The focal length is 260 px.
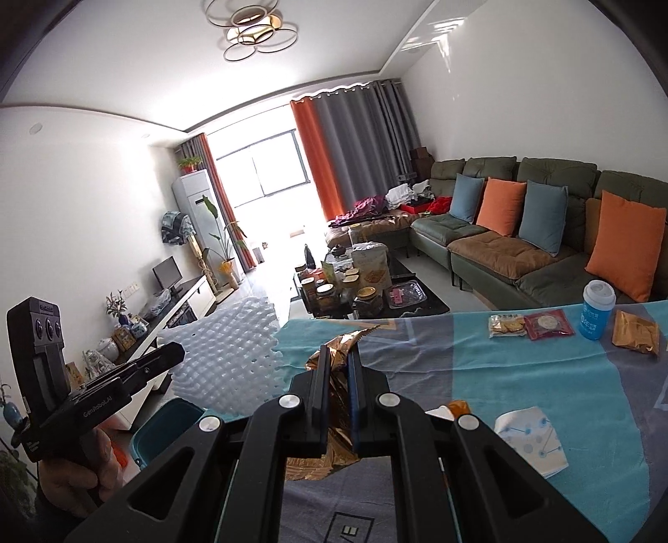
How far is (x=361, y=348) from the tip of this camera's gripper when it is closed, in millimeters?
284

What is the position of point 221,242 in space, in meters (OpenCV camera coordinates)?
(-1.592, -0.660, 3.283)

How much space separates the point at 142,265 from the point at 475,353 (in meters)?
2.900

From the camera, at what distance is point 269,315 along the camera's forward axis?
0.654 feet

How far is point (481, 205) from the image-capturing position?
1.787m

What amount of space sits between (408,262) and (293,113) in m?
2.750

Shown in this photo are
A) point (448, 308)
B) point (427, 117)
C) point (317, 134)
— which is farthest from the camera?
point (317, 134)

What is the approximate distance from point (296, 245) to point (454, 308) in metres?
3.239

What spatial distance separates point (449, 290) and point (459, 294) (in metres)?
0.094

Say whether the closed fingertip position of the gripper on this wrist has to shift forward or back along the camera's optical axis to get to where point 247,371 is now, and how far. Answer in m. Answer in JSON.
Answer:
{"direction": "forward", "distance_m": 0.043}

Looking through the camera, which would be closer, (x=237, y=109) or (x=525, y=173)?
(x=525, y=173)

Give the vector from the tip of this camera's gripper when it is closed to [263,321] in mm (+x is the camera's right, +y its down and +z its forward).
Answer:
(-59, -11, 68)

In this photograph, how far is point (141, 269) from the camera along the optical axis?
2.111 m

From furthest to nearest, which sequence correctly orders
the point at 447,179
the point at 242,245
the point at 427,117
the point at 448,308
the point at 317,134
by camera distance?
1. the point at 242,245
2. the point at 317,134
3. the point at 427,117
4. the point at 447,179
5. the point at 448,308

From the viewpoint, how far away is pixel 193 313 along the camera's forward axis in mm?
2374

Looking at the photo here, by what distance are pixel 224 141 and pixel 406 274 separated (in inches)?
157.89

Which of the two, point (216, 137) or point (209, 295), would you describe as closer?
point (209, 295)

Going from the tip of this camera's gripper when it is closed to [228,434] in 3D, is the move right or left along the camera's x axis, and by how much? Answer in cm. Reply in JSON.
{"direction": "left", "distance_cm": 3.4}

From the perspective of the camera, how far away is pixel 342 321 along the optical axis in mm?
490

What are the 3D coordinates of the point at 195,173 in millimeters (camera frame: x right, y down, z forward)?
(-1968, -1627, 2929)

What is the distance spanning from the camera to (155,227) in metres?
2.456

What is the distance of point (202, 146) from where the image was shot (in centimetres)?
303.1

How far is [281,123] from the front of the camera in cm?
365.4

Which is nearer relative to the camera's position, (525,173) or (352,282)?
(352,282)

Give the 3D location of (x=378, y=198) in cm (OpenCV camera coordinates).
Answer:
(51.1, -111.5, 297.4)

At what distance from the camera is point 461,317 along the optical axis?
0.391m

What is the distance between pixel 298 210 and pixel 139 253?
10.466ft
